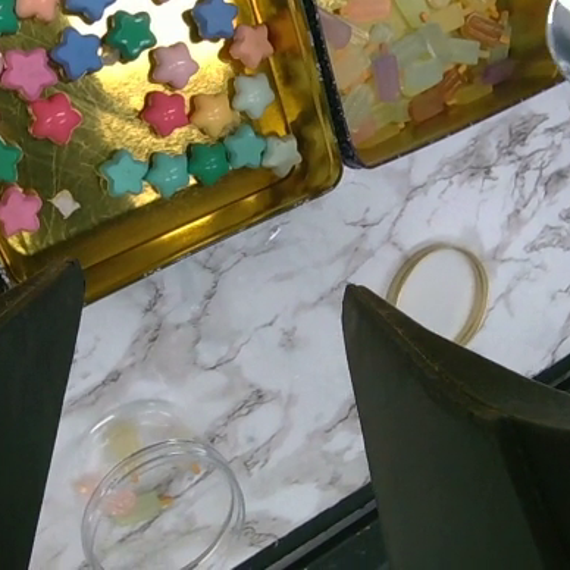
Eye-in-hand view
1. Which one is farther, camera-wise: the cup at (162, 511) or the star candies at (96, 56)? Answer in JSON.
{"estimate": "cup"}
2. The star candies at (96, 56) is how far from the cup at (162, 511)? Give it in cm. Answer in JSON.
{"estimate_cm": 27.2}
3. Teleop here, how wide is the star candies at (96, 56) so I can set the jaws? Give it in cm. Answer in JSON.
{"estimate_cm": 2.2}
